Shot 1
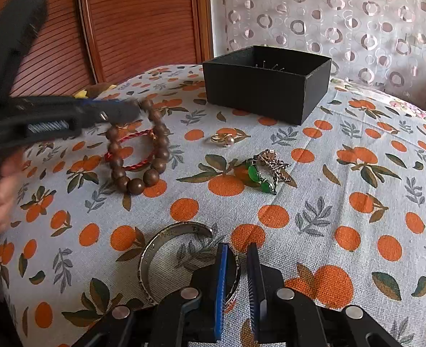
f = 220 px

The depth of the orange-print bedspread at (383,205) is 5.3 inches.
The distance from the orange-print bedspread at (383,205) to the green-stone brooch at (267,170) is 4.0 inches.
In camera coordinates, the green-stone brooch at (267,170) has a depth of 6.9 inches.
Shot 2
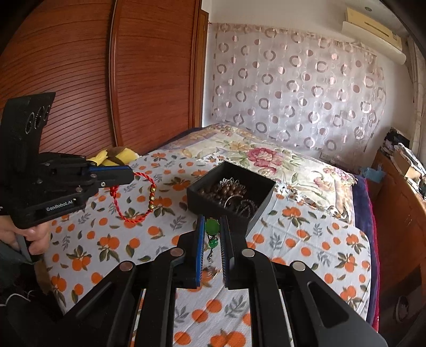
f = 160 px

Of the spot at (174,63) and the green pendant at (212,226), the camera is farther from the spot at (174,63).
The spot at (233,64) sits 68.4 inches from the camera.
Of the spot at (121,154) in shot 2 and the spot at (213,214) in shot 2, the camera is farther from the spot at (121,154) in shot 2.
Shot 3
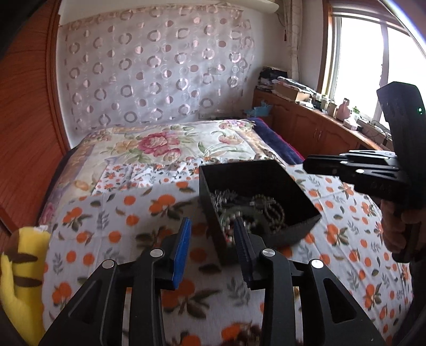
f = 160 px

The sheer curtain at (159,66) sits 55.3 inches from the camera.
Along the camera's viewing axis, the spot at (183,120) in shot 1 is 10.1 inches out.
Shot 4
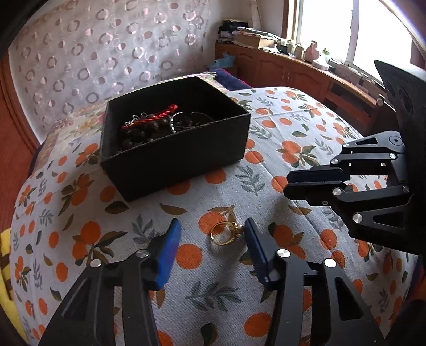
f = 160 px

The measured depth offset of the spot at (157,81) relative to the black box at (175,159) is 58.8 inches.
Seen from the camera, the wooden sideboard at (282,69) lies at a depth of 43.3 inches.
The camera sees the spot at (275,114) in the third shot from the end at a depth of 71.2 inches.
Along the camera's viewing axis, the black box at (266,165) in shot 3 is 10.0 inches out.
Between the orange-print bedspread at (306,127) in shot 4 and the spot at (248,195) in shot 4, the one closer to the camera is the spot at (248,195) in shot 4.
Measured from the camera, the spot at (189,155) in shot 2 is 38.7 inches away.
